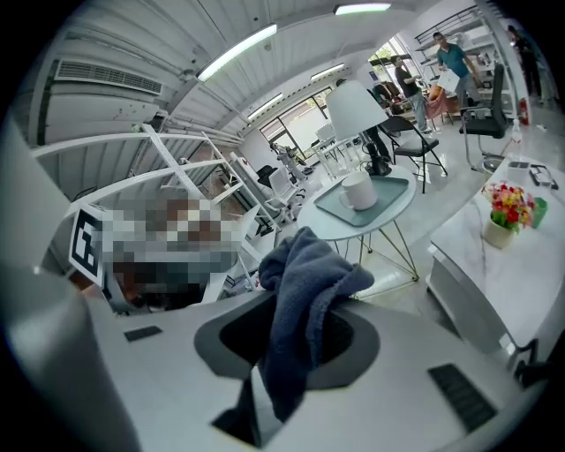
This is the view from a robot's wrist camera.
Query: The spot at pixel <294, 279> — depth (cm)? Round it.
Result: about 9cm
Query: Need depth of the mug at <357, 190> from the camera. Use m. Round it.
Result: about 0.33m
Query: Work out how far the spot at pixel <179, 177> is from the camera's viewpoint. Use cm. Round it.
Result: about 87cm
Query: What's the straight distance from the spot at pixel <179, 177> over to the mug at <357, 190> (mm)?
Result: about 1204mm
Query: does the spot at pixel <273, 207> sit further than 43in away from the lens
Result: yes
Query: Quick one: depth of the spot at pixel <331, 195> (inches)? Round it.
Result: about 23in
